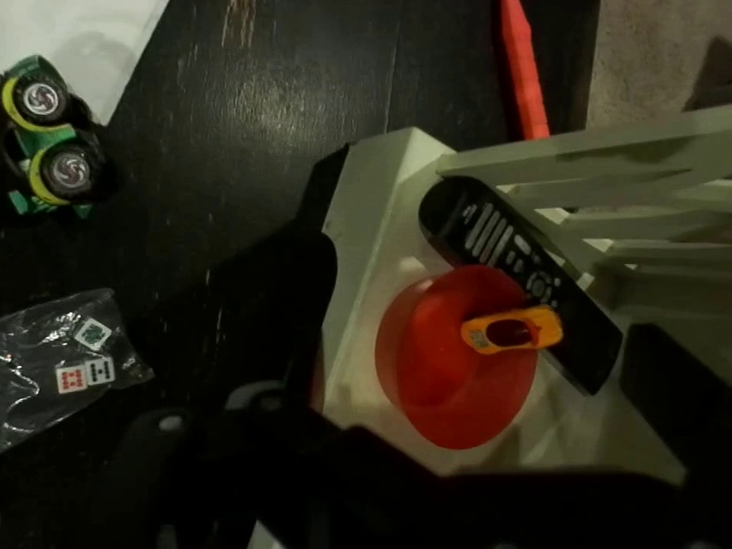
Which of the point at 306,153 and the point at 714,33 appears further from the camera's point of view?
the point at 714,33

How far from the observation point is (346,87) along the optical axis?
1.450 ft

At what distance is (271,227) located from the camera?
0.419m

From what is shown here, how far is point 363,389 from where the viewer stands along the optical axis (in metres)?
0.371

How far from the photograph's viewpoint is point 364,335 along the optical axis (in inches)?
14.46

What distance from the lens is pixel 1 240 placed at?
0.332 m

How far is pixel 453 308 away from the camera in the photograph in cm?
39.6

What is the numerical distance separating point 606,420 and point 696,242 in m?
0.176

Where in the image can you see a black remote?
(566, 313)

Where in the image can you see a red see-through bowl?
(440, 389)

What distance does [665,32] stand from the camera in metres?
0.714

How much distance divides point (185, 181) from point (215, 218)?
32 millimetres

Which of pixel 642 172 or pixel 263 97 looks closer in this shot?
pixel 642 172

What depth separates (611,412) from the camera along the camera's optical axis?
0.466 meters

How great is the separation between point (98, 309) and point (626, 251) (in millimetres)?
380

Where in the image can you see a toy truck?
[51,141]

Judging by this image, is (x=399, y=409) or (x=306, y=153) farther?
(x=306, y=153)

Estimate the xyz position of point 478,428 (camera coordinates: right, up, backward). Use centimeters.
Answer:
(7.5, -10.2, -37.0)

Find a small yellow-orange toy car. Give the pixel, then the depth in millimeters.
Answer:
(524, 332), 367 millimeters

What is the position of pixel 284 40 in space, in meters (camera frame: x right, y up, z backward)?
(-0.060, 0.172, -0.413)

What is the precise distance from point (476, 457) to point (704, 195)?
0.240 metres
